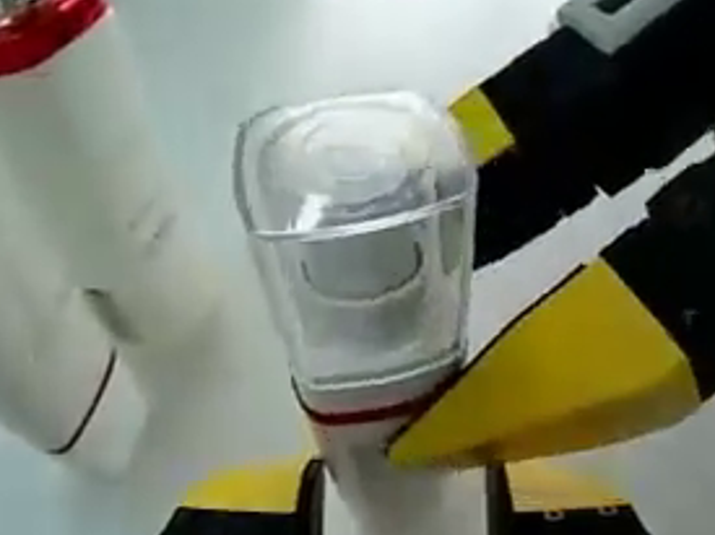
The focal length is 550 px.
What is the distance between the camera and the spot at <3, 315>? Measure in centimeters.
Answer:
10.8 centimeters
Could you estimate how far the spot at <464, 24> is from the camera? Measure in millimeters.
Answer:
365 millimeters
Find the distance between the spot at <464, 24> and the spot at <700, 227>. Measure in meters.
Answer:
0.349 meters
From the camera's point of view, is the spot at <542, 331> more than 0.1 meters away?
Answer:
No
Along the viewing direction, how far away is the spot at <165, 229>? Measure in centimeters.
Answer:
16.6 centimeters
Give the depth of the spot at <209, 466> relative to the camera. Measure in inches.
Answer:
6.5 inches
